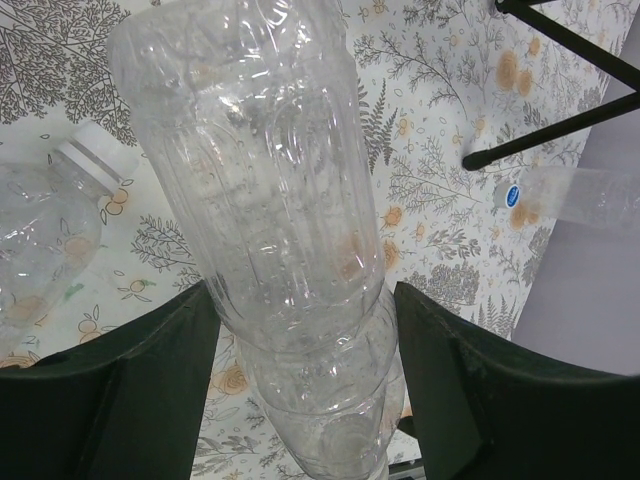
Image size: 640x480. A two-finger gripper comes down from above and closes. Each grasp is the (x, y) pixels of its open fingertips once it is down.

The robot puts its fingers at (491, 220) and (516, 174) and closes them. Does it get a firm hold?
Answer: No

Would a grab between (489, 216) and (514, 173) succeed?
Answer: No

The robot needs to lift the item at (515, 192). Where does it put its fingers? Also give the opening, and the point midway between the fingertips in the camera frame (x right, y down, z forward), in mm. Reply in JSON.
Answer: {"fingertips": [[497, 216], [508, 173]], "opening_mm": 51, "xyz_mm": [225, -57, 460]}

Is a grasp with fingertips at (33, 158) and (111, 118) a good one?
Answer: Yes

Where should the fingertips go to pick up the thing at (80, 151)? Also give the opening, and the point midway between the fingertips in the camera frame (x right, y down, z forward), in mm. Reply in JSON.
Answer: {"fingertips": [[53, 194], [124, 123]], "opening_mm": 51, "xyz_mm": [-115, -44, 201]}

